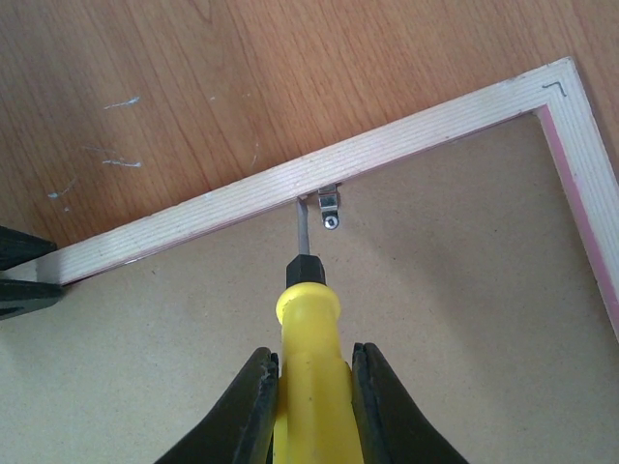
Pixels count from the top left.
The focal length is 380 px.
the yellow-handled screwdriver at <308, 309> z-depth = 10.4 cm
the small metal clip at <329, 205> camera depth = 17.6 cm
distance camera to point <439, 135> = 16.8 cm
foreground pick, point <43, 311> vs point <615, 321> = Point <615, 321>
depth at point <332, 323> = 10.2 cm
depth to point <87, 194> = 19.2 cm
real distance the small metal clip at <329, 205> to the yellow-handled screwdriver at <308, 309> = 8.0 cm
